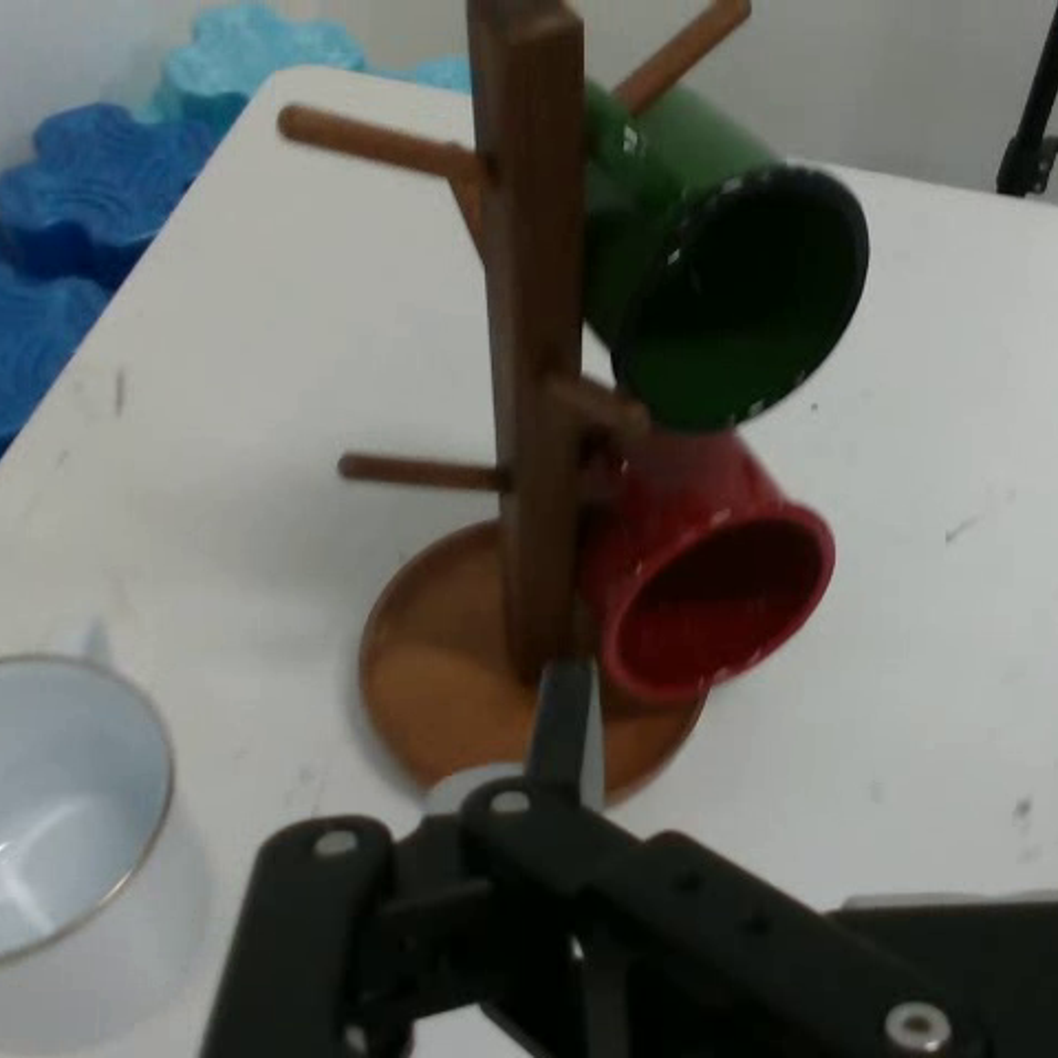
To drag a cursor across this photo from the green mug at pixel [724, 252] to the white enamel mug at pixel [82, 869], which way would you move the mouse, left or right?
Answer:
left
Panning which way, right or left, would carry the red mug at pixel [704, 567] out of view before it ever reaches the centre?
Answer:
left
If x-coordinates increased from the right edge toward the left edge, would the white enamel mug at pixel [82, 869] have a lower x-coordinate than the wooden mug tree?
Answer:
no
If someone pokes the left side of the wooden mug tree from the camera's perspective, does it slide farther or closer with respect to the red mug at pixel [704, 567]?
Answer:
closer
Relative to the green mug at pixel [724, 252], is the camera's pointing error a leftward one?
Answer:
yes
